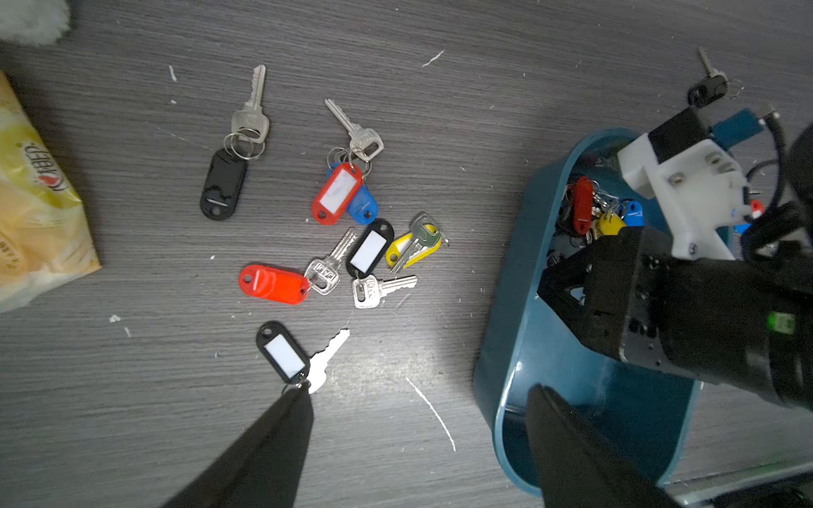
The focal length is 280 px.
1. If the robot picked up the yellow-tagged key located at 394,252, would it need to carry it left or right to reach the black tag located at 227,168?
Options: right | left
left
2. To get the yellow-tagged key located at 394,252 onto the black tag located at 227,168, is the required image direction down or up?
Options: up | down
up
3. From the yellow-tagged key located at 394,252 to the red-tagged key located at 345,182: what is the 3D move in camera-relative left/right, up/down and forward/back?
Options: 1.4 inches right; 1.9 inches up; 0.7 inches back | 1.4 inches left; 1.9 inches up; 0.7 inches back | 1.4 inches right; 1.9 inches down; 0.7 inches back | 1.4 inches left; 1.9 inches down; 0.7 inches back
1.4 inches left; 1.9 inches up; 0.7 inches back
